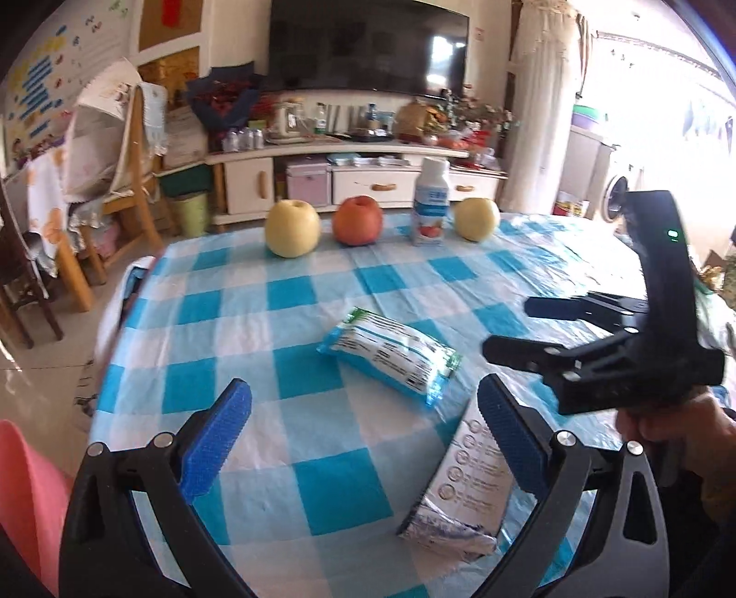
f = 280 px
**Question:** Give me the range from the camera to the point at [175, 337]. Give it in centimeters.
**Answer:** The depth is 24.7 centimeters.

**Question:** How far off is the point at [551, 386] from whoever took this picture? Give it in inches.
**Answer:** Close to 4.1 inches.

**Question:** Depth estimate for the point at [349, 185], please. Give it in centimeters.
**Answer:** I'd say 137.1 centimeters.

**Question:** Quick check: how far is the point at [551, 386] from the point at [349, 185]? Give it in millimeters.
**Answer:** approx 1425 millimeters

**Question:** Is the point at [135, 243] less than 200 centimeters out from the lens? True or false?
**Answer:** True.

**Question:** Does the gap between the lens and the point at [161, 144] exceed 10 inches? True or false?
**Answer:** True.

